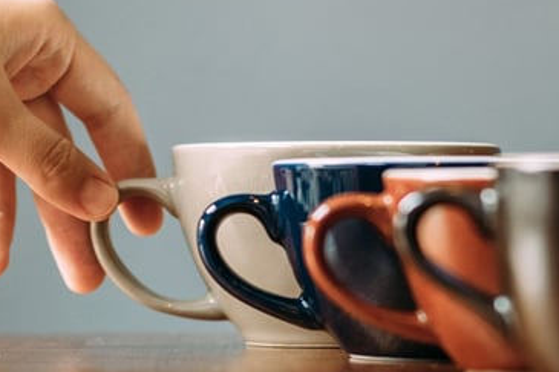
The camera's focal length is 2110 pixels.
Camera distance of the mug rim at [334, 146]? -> About 734mm
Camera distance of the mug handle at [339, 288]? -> About 649mm
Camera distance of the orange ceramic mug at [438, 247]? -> About 609mm
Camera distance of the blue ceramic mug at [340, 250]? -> About 663mm
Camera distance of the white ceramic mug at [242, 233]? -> About 740mm
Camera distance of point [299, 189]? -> About 703mm
